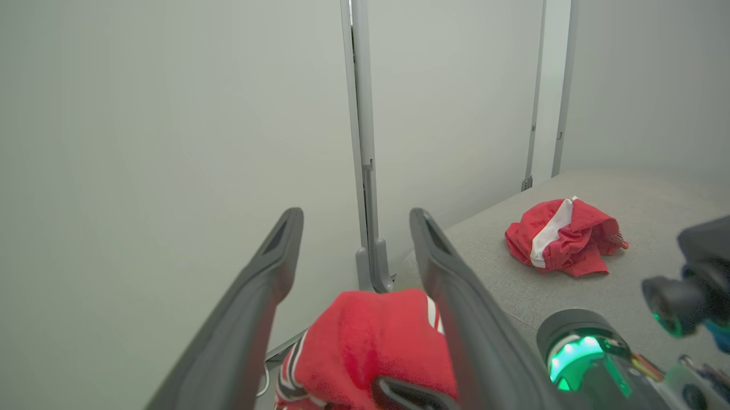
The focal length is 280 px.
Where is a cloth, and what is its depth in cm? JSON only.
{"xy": [563, 234], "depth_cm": 44.6}
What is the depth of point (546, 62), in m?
1.22
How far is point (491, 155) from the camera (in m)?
1.22
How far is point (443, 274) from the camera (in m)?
0.07
